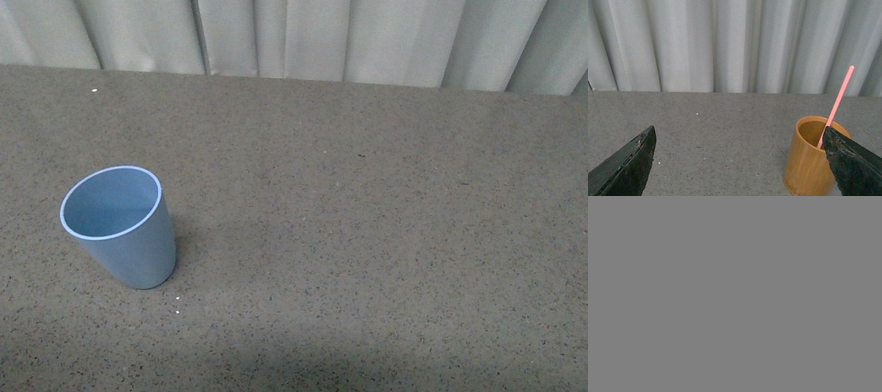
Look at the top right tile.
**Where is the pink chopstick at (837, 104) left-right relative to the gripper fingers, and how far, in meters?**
It's 0.185m to the right.

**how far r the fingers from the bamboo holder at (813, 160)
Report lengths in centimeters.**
Something like 25.6cm.

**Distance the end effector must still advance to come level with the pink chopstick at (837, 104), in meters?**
It's 0.195m.

